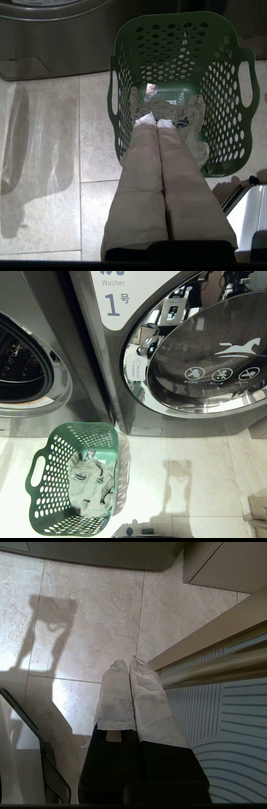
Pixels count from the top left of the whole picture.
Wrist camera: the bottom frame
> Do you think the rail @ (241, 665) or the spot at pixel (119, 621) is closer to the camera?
the rail @ (241, 665)
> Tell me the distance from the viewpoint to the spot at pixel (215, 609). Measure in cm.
84.3 cm
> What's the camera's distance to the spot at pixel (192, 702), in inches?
17.2 in
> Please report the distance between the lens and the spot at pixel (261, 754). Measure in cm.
26.3 cm
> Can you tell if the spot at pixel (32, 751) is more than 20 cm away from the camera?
yes
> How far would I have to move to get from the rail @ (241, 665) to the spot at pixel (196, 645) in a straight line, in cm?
23.2 cm
